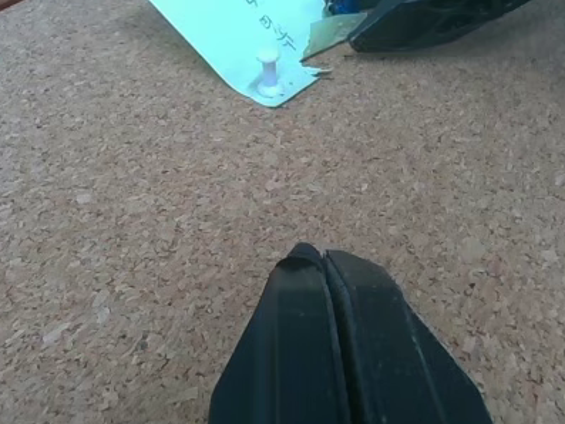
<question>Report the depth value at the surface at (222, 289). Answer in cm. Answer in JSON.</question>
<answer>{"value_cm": 11.0}</answer>
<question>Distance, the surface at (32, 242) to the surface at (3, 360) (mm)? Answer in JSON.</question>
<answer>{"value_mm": 28}</answer>
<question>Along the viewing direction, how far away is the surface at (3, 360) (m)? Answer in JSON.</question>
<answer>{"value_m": 0.098}</answer>
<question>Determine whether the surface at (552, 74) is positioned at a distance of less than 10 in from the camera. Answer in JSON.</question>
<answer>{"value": true}</answer>
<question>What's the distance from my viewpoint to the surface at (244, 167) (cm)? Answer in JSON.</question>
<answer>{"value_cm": 13.6}</answer>
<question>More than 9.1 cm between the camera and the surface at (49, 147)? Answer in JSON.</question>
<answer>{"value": true}</answer>
